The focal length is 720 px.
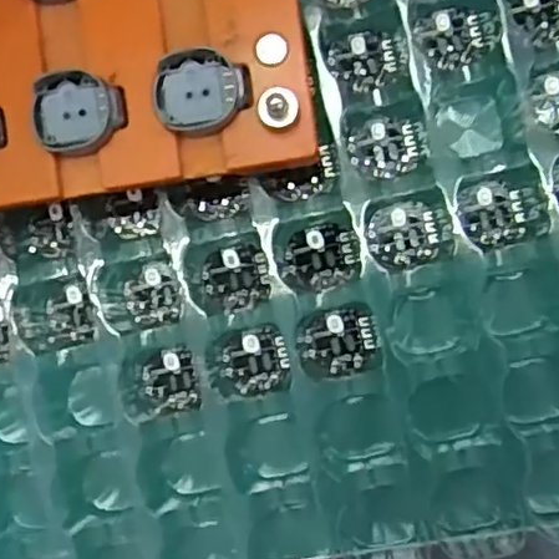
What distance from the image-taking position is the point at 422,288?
0.254m

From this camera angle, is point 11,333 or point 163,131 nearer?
point 163,131

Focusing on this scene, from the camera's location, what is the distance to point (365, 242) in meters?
0.256

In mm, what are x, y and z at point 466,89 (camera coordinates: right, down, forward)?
(66, -68, 255)

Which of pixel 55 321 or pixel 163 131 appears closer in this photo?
pixel 163 131

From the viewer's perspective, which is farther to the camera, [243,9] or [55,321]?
[55,321]

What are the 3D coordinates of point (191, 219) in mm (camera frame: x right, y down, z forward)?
(-32, -22, 261)

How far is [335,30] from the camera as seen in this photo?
0.259m

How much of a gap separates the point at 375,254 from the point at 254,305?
4.7 centimetres

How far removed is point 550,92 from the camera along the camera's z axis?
250mm

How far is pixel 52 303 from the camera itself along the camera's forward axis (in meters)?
0.269

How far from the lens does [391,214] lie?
0.840 ft

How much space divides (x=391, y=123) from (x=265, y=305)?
79 mm

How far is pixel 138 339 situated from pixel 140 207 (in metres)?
0.049

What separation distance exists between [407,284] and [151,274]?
94 mm

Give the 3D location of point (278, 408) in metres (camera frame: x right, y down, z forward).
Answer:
(0.000, 0.045, 0.249)

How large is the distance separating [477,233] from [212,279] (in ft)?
0.314

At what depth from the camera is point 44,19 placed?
233 mm

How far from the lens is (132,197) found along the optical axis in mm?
266

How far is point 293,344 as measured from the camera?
26.0 cm

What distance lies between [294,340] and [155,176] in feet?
0.254
